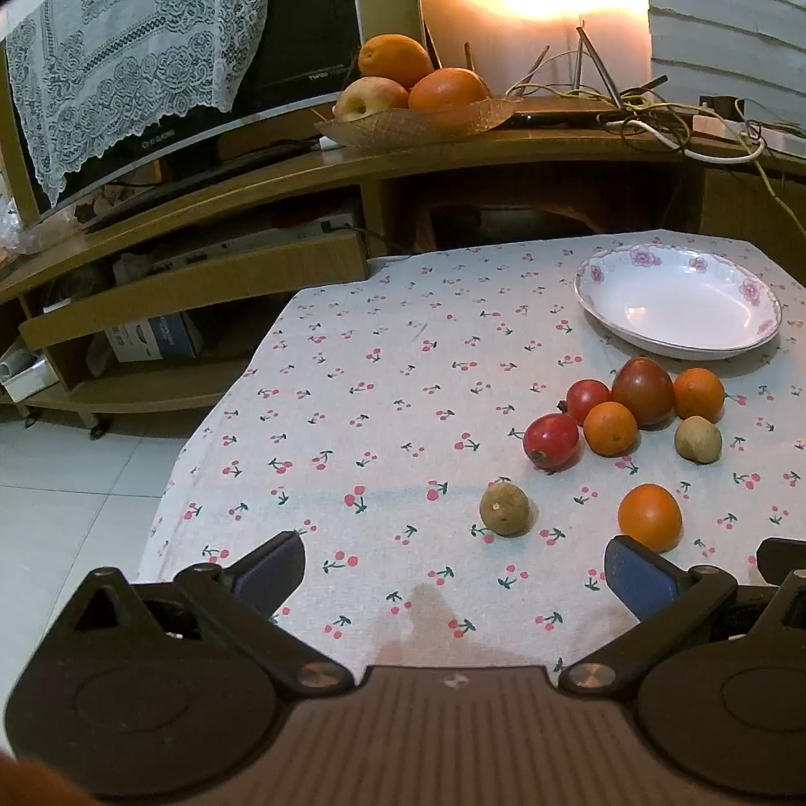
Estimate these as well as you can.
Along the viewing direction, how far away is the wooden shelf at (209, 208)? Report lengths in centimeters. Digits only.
42.8

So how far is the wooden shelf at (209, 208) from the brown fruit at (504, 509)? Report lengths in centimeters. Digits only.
46.7

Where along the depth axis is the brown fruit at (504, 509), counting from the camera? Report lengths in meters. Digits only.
0.224

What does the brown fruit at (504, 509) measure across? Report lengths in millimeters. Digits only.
25

